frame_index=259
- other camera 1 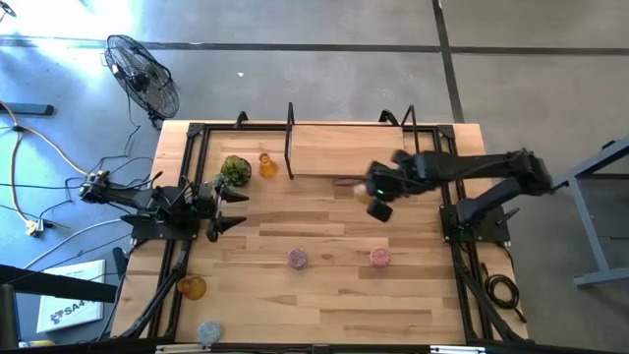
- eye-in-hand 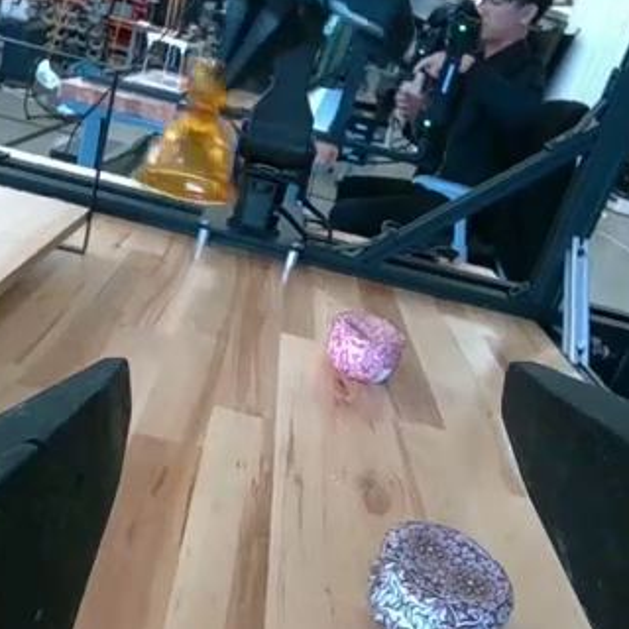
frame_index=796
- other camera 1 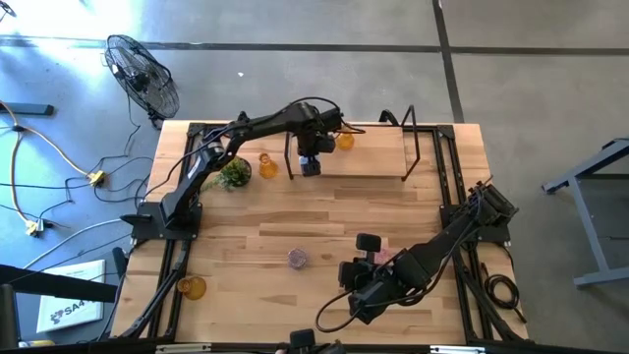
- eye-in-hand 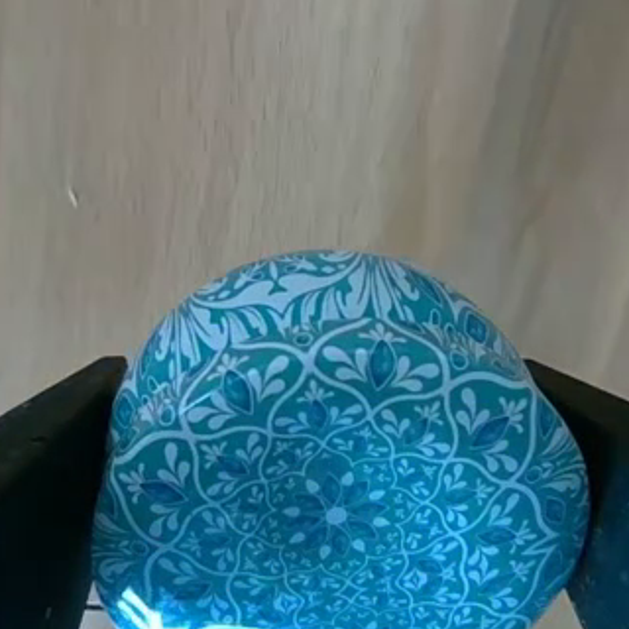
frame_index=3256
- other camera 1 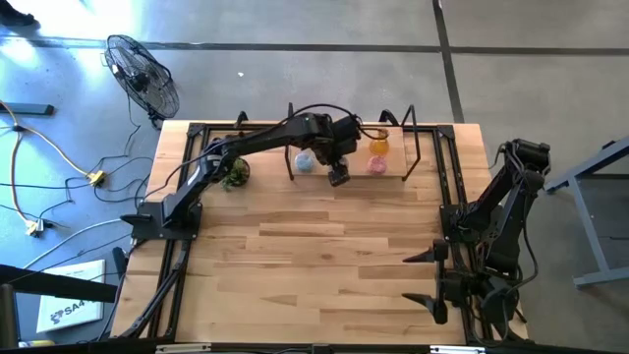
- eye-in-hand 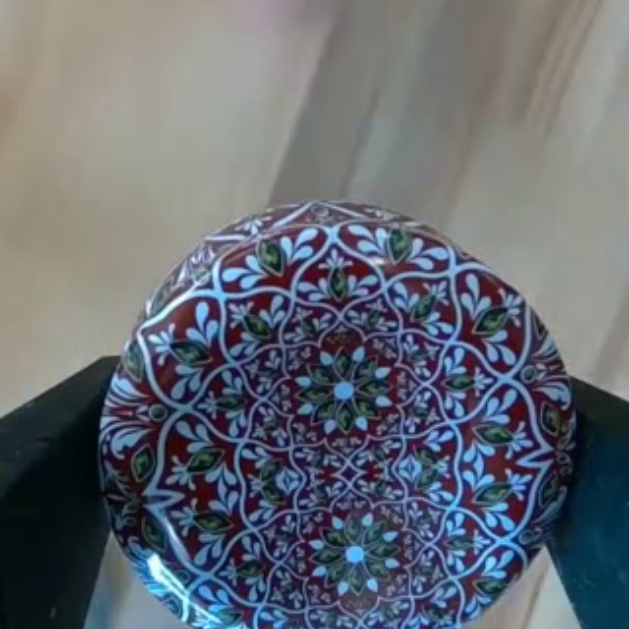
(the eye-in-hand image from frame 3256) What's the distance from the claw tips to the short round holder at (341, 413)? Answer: Estimated at 2.9 cm.
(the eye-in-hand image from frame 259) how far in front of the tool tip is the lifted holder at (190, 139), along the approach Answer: Something like 33.0 cm.
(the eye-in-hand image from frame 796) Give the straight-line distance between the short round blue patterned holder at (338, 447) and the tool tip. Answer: Around 3.5 cm to the short round blue patterned holder at (338, 447).
